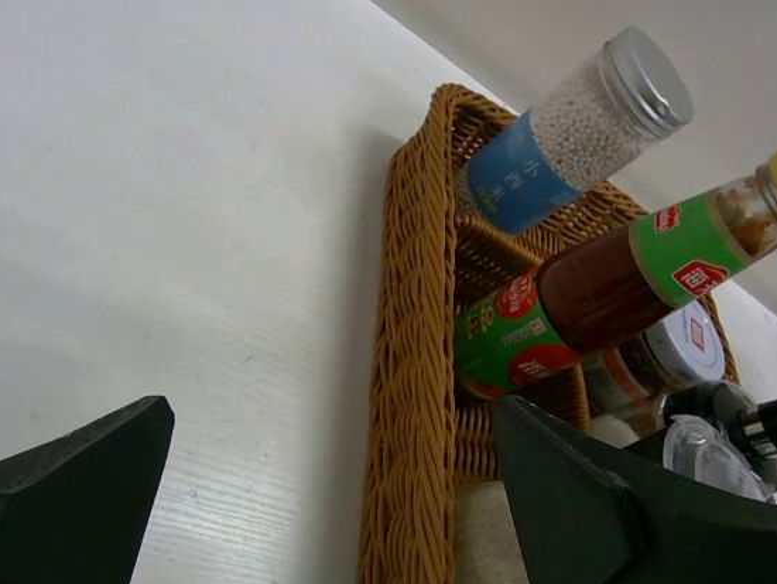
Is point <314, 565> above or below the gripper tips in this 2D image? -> Below.
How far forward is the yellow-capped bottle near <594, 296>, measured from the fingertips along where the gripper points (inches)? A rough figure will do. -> Around 3 inches.
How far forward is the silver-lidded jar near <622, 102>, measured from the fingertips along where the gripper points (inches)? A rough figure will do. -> Around 7 inches.
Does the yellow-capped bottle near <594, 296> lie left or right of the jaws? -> Right.
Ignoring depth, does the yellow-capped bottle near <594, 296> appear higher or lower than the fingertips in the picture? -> Higher.
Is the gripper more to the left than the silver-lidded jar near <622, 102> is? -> Yep.
